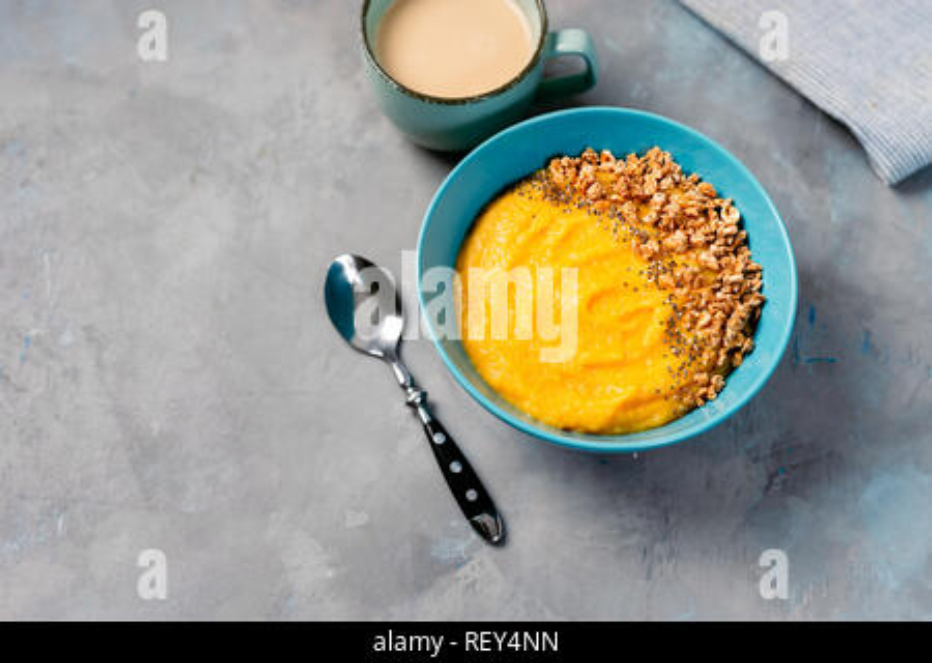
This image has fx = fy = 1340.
- How far away does the metal spoon at (382, 338) sit from the point where this was shot? (in cm) Number only.
= 63.5
- What's the range from the camera to the granola topping at (674, 253)? (in cm) Number only.
= 59.8
- Work out how far the bowl rim at (612, 438) is from the camera's viewpoint. (in cm) Number only.
= 58.5
- Where along the depth axis is the yellow smoothie in bowl at (607, 293), counting from the camera? (in cm) Number only.
= 58.8
